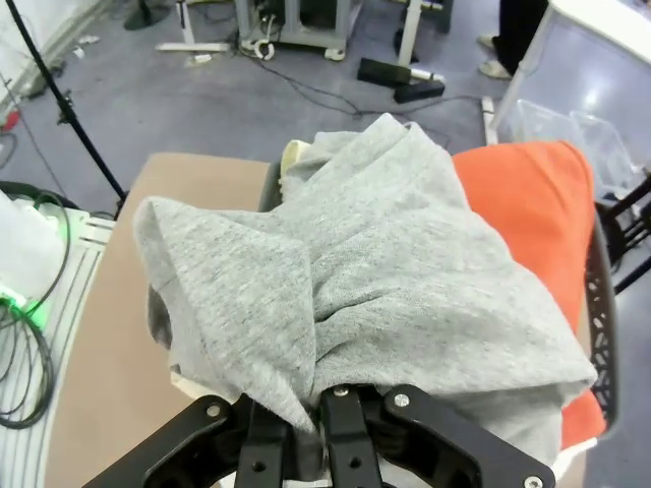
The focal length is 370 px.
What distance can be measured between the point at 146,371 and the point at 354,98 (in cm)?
169.3

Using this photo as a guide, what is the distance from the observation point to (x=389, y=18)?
2.107 meters

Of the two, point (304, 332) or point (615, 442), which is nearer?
point (304, 332)

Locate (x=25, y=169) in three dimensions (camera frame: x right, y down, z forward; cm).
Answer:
(-170.8, -48.4, 156.8)

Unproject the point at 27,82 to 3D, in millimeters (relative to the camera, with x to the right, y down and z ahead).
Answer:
(-2087, -1201, 1766)

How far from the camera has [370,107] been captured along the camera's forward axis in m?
1.707

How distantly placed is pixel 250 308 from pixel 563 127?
208.8cm

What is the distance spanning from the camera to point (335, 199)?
0.160 meters

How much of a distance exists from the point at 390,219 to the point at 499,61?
2.304m

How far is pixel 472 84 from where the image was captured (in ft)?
6.037

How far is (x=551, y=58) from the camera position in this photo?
1311 millimetres

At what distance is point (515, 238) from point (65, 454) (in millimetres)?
464

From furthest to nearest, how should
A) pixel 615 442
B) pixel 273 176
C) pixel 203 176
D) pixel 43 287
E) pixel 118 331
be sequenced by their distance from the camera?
pixel 615 442 → pixel 43 287 → pixel 203 176 → pixel 118 331 → pixel 273 176

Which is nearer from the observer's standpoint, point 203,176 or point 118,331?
point 118,331

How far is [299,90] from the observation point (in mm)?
1743

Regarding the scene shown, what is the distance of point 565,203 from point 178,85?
2037mm

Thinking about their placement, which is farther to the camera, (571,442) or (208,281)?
(571,442)

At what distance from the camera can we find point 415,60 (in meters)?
1.905

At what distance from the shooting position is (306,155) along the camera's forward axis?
0.256m

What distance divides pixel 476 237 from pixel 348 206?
0.054 metres

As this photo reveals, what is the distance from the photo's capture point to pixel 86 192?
147.5cm

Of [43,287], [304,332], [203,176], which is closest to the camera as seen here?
[304,332]

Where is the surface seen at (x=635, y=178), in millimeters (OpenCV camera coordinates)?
(1688, -414, 1479)
